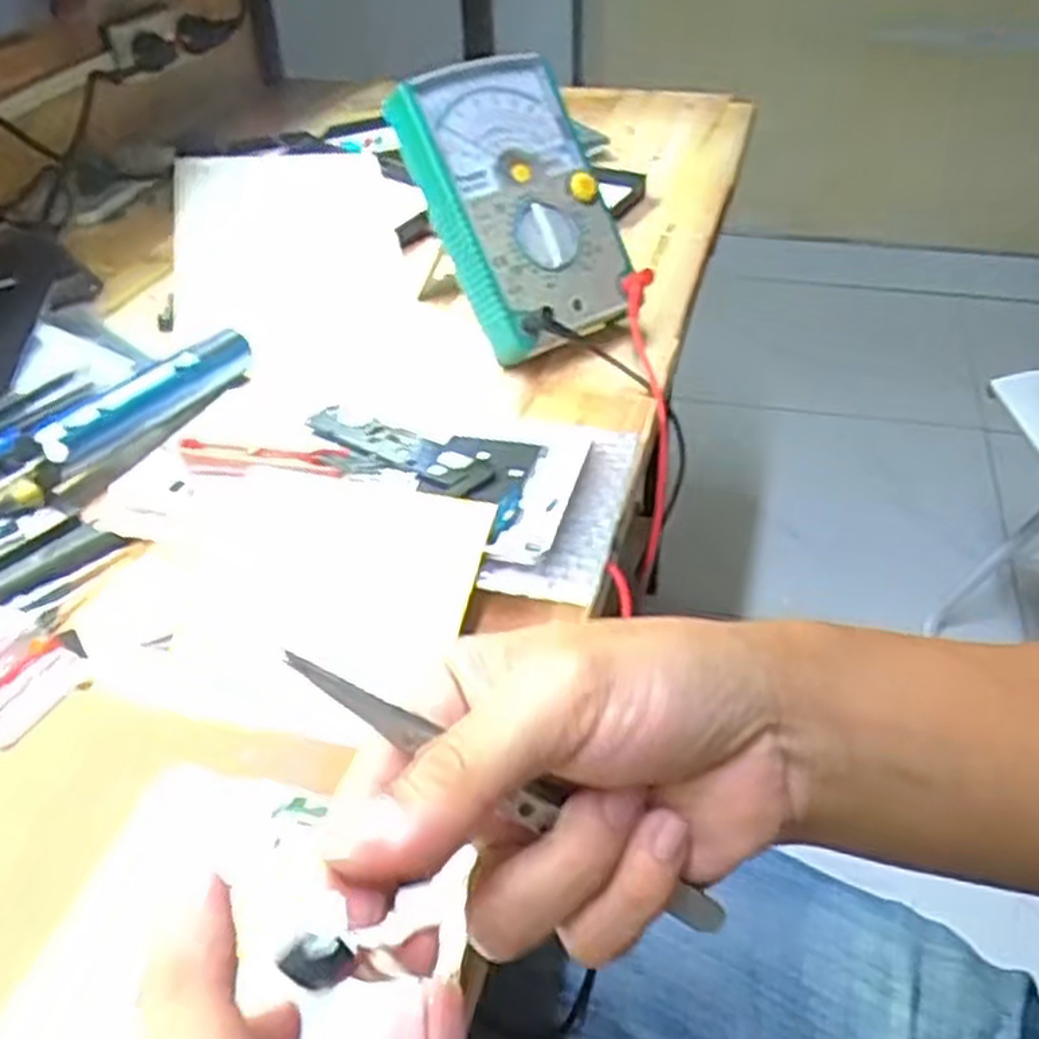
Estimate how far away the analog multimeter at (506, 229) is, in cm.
56.5
